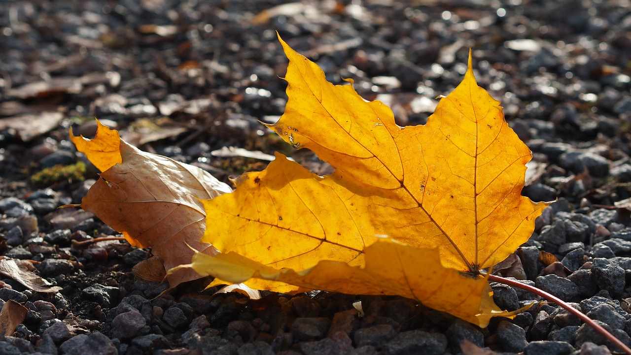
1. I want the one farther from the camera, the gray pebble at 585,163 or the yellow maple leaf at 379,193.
the gray pebble
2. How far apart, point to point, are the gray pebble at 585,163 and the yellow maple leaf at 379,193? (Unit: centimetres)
around 14.7 cm
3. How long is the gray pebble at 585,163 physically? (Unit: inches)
around 0.8 in
